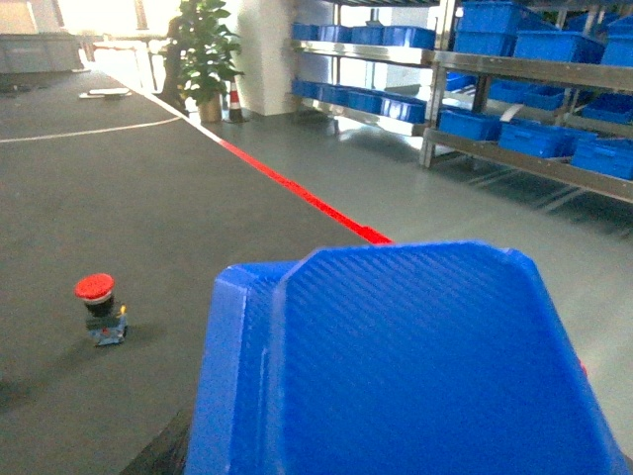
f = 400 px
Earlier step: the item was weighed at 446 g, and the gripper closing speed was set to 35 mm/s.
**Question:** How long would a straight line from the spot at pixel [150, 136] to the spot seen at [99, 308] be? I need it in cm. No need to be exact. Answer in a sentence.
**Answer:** Measured point to point, the spot at pixel [150, 136] and the spot seen at [99, 308] are 94 centimetres apart.

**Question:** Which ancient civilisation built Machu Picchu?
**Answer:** The Inca

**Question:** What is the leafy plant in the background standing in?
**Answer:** The leafy plant is standing in a pot on the floor.

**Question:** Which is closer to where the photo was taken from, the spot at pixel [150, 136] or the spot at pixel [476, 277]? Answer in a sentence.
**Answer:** The nearer to the camera, of the spot at pixel [150, 136] and the spot at pixel [476, 277], is the spot at pixel [476, 277].

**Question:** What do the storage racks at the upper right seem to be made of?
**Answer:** The storage racks seem to be made of metal.

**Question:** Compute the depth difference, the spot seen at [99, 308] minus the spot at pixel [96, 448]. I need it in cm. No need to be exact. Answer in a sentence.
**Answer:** The offset in depth of the spot seen at [99, 308] relative to the spot at pixel [96, 448] is 8 centimetres.

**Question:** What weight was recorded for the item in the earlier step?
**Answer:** 446 g

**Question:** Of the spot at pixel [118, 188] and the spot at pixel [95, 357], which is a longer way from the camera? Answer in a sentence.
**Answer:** Comparing the spot at pixel [118, 188] with the spot at pixel [95, 357], the object at greater depth is the spot at pixel [118, 188].

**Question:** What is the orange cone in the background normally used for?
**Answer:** Marking hazards or blocking off areas

